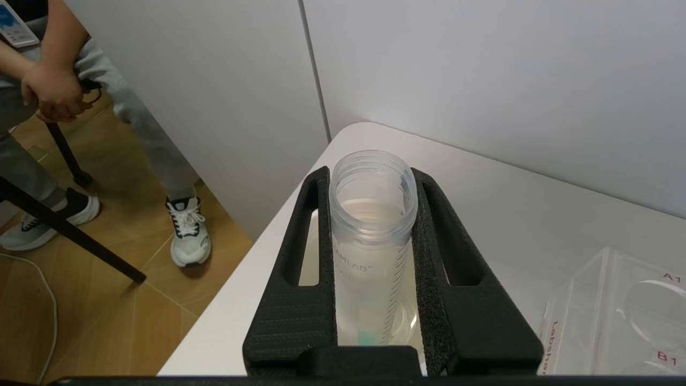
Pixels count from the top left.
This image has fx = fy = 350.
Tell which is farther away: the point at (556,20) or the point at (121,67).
The point at (121,67)
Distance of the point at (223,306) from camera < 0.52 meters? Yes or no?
Yes
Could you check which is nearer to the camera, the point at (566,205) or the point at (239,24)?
The point at (566,205)
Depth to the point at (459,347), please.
0.065 meters
